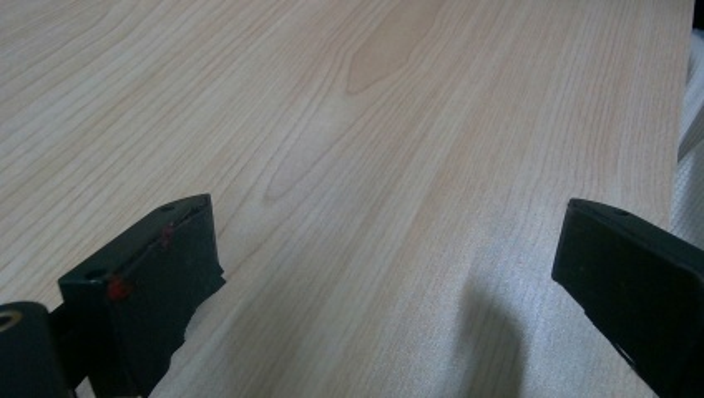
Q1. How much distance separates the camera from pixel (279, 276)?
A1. ~4 in

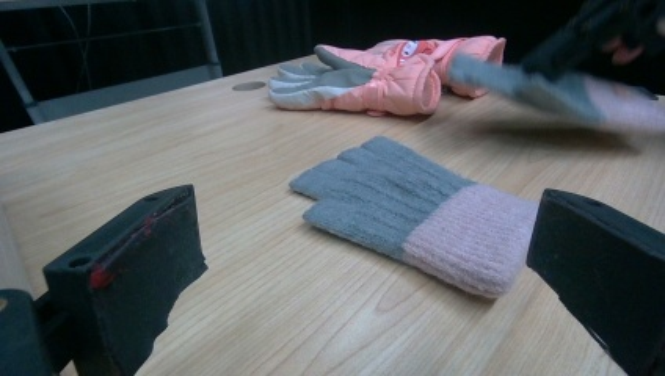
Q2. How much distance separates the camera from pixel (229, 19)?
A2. ~64 in

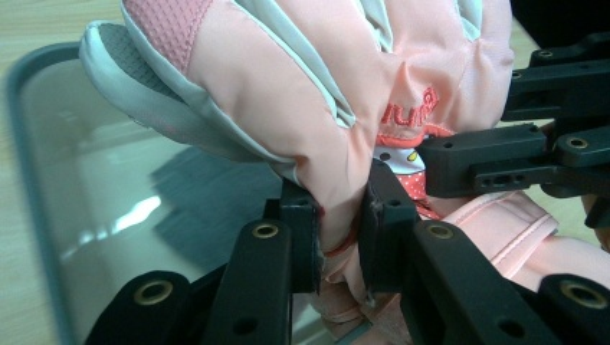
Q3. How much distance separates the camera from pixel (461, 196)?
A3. ~4 in

